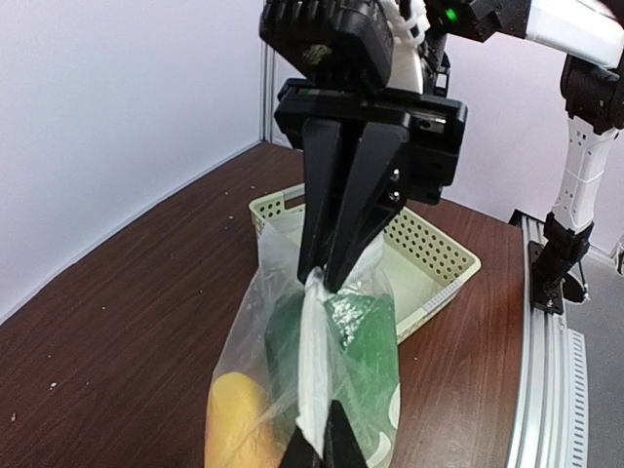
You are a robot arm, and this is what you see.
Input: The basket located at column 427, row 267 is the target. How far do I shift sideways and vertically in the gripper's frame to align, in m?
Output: right 0.166 m and down 0.155 m
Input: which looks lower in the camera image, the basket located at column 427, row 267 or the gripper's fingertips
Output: the gripper's fingertips
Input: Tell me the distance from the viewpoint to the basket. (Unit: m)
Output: 0.504 m
